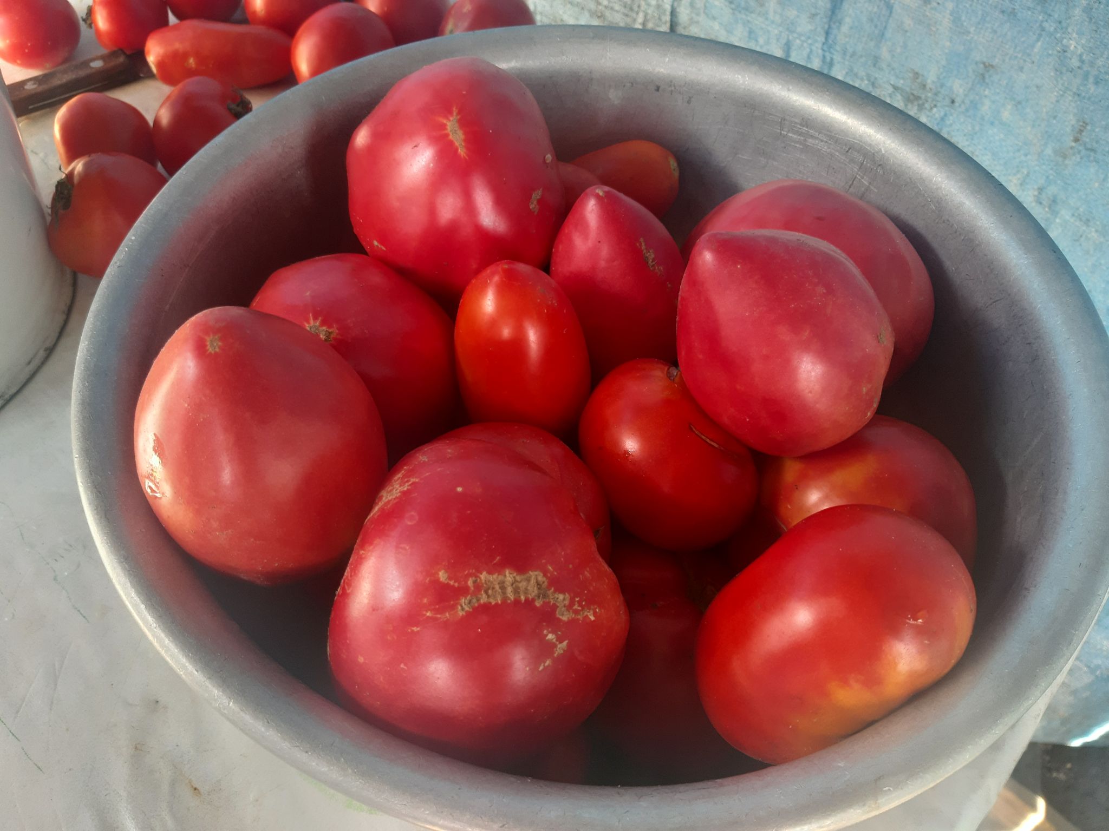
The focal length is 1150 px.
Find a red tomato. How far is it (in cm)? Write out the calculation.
Pixel: (475, 607)
Edge pixels: (452, 439), (497, 763)
Span in the image = √((497 − 452)² + (763 − 439)²) = 327 px
Actual span ≈ 10.3 cm
Distance = focal length × actual span / span in the image = 1150 × 10.3 / 327 = 36.2 cm
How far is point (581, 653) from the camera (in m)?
0.37
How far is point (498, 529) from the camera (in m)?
0.36
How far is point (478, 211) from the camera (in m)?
0.46
